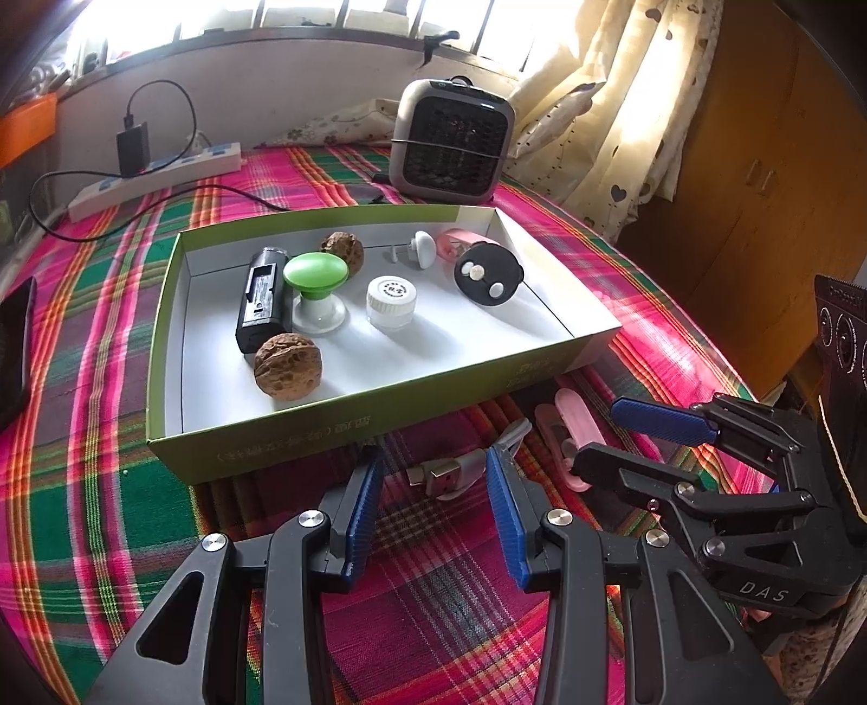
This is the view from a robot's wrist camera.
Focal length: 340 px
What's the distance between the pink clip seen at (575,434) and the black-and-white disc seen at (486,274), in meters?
0.117 meters
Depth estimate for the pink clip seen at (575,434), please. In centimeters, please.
13.6 centimeters
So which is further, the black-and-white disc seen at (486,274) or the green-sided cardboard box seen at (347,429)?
the black-and-white disc
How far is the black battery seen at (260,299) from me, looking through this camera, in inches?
5.7 inches
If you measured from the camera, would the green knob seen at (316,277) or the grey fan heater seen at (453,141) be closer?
the green knob
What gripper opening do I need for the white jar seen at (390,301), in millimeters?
26 millimeters
